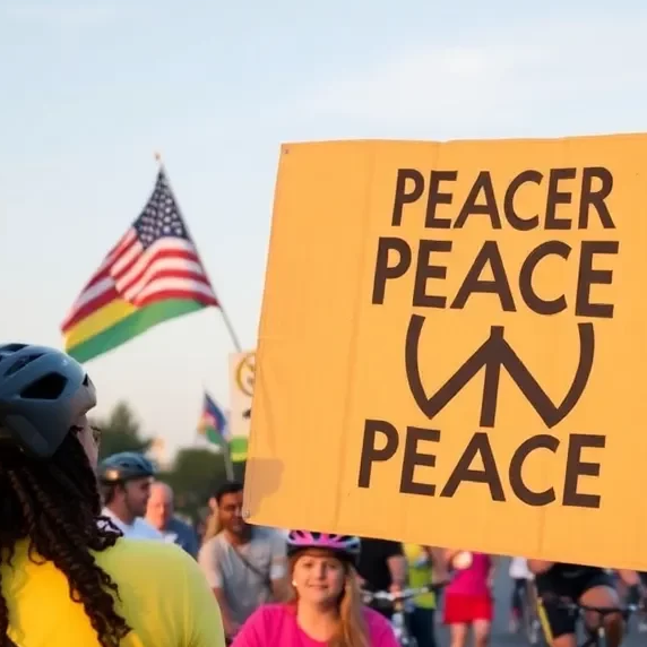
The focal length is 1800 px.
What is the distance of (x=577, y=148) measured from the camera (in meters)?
4.11

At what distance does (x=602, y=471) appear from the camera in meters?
3.90

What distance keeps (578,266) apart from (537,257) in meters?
0.09

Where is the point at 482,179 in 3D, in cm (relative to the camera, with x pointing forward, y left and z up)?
(420, -37, 33)

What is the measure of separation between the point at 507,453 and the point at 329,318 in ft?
1.79

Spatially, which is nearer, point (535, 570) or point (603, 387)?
point (603, 387)

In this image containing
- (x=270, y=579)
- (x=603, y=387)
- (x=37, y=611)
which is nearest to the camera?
(x=37, y=611)

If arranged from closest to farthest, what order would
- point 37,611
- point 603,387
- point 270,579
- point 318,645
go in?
point 37,611, point 603,387, point 318,645, point 270,579

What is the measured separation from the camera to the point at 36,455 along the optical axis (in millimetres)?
2704

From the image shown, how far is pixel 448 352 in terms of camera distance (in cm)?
411

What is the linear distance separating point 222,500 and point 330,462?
5407 millimetres

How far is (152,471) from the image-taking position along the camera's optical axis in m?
9.21

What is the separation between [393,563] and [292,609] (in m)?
7.44

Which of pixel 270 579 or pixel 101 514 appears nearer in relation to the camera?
pixel 101 514

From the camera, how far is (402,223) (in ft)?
13.9

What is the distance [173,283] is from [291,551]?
9036mm

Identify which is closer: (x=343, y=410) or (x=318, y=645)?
(x=343, y=410)

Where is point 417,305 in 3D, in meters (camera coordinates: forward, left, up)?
(4.17, -0.22, 0.04)

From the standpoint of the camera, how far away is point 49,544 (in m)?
2.65

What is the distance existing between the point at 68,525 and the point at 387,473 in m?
1.52

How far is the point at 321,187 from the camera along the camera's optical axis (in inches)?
170

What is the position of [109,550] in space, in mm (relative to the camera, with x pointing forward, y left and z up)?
(2704, 320, -339)

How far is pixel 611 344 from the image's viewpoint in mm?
3967
